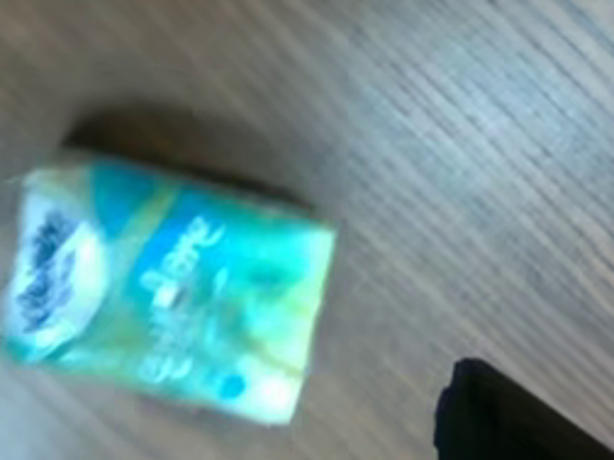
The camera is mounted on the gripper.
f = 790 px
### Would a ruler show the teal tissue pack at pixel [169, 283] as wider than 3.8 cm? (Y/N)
Y

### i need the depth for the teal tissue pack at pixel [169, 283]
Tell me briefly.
Maybe 18.8 cm.

